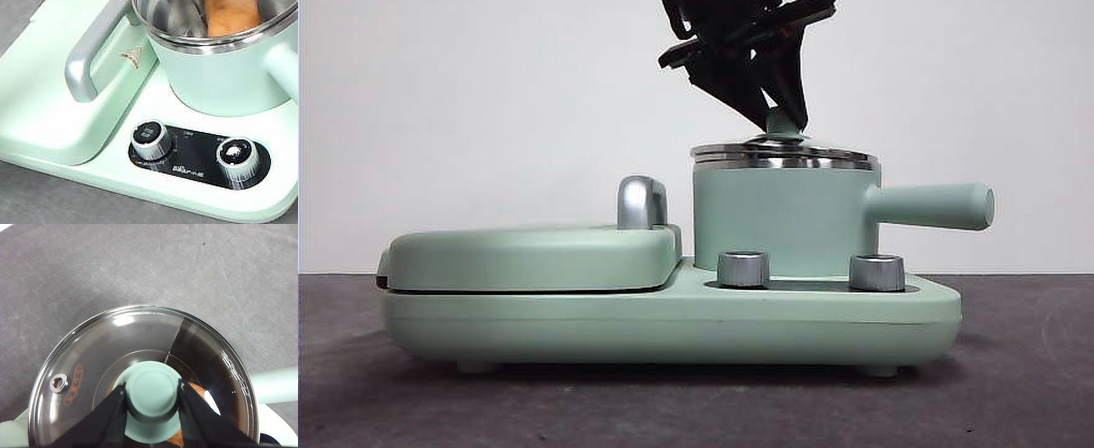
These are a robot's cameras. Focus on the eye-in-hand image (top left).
What's the front-to-back distance from the surface at 84,176 to the surface at 1,191, relative to the camera (cm)? Return JSON.
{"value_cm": 8.4}
Tell me the distance between the camera and the orange-brown potato at 230,7. (in cm) Return JSON.
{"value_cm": 40.8}
How far away from the viewer does the surface at 122,66 sit (cm)? Return JSON.
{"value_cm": 47.9}
The surface at 145,219: less than 23 cm from camera? Return JSON.
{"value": false}
Judging from the image, how far is the orange-brown potato at 230,7 from the surface at 124,28 (cm)? Return JSON.
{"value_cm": 11.8}
